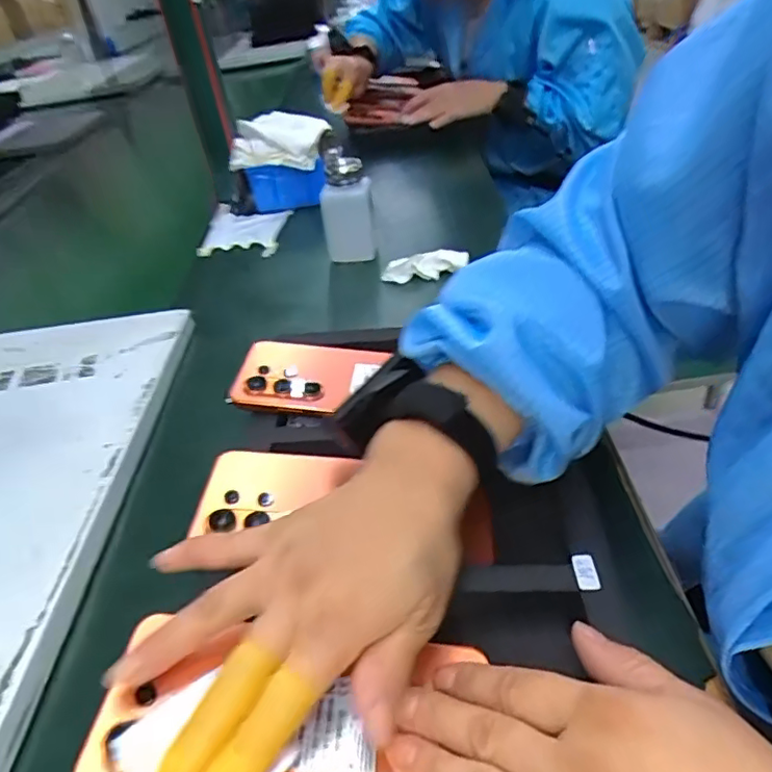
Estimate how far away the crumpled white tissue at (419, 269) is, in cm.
63.1
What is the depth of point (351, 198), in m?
0.629
